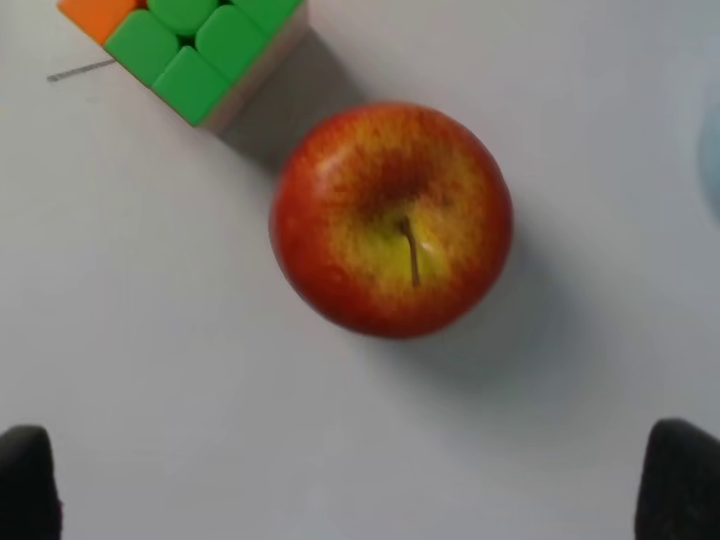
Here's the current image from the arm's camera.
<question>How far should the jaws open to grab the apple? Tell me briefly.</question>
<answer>Somewhere near 7.1 centimeters.</answer>
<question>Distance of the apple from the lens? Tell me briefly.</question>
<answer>Roughly 22.1 centimeters.</answer>
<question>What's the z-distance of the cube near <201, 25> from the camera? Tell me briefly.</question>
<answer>It's roughly 22.4 centimeters from the lens.</answer>
